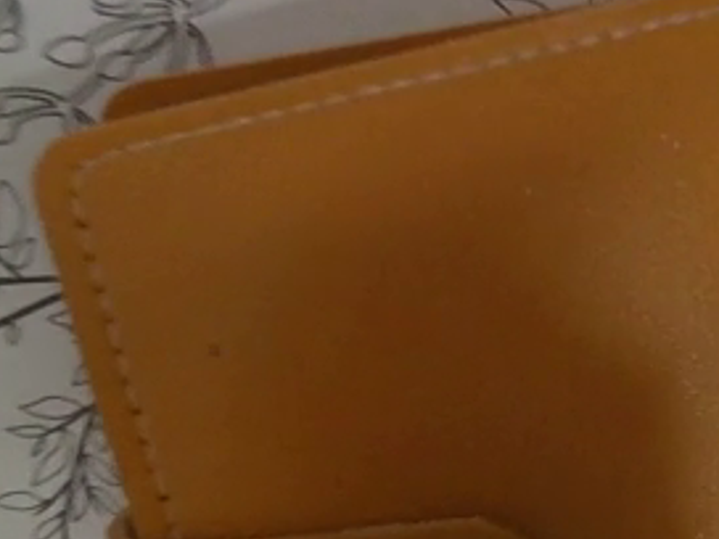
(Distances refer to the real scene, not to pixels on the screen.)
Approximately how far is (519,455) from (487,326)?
13 millimetres

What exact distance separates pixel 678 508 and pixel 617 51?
1.76 inches

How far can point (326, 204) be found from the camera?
94 mm

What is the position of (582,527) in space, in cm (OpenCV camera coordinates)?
(2.2, 2.5, 9.8)

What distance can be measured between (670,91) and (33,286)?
0.069 meters

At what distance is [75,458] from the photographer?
0.118 m

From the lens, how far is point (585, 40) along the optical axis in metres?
0.093

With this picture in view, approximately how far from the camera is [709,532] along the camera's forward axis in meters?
0.099

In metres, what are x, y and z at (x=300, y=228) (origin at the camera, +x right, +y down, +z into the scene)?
(-0.005, -0.004, 0.094)

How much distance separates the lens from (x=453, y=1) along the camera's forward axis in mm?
110

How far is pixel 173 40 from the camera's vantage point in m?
0.111

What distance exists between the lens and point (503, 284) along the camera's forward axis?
0.311 ft

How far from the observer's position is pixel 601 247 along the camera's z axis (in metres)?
0.095

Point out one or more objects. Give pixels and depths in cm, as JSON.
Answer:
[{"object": "card holder", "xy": [458, 342], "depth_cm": 9.5}]

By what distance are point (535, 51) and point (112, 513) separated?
0.069 m
